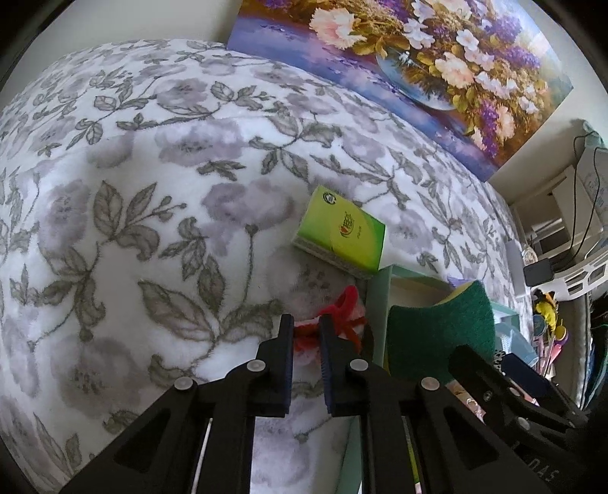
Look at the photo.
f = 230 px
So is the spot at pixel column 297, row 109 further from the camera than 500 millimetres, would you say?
no
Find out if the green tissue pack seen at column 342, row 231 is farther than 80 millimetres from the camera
yes
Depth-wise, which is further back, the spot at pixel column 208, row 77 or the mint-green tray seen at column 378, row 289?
Looking at the spot at pixel column 208, row 77 and the mint-green tray seen at column 378, row 289, the one further back is the spot at pixel column 208, row 77.
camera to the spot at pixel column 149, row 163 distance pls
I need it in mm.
Measured from the camera, the spot at pixel column 149, row 163 is 146 millimetres away.
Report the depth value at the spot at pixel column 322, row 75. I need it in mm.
From the look of it, the spot at pixel column 322, row 75 is 289 millimetres from the camera.
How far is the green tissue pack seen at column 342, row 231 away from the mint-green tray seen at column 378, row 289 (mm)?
Taking depth into account, the green tissue pack seen at column 342, row 231 and the mint-green tray seen at column 378, row 289 are 47 millimetres apart.
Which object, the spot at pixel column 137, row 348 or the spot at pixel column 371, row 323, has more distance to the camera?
Comparing the spot at pixel column 371, row 323 and the spot at pixel column 137, row 348, the more distant object is the spot at pixel column 371, row 323.
